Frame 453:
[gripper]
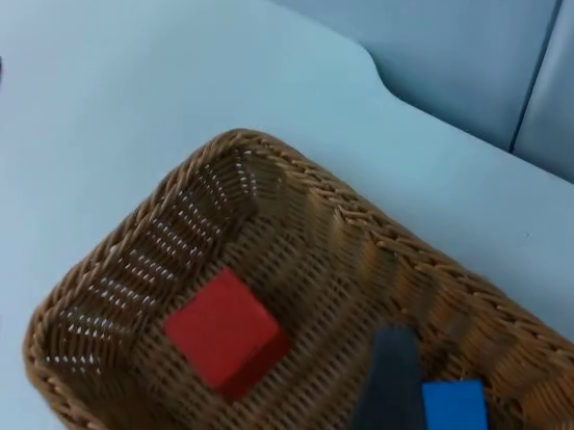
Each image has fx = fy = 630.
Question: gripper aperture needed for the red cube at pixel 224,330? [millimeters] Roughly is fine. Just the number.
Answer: 49

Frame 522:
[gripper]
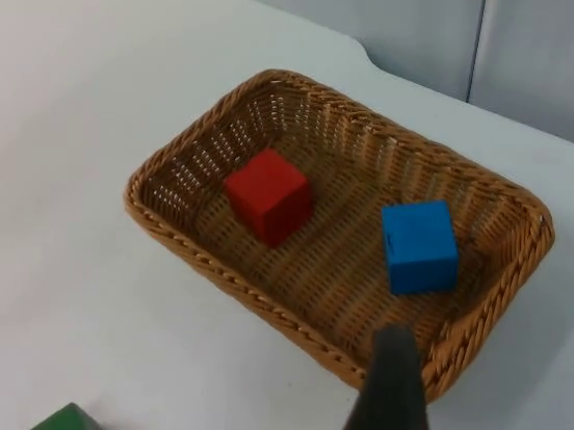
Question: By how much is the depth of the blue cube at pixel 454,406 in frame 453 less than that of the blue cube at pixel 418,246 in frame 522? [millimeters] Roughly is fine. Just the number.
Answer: 137

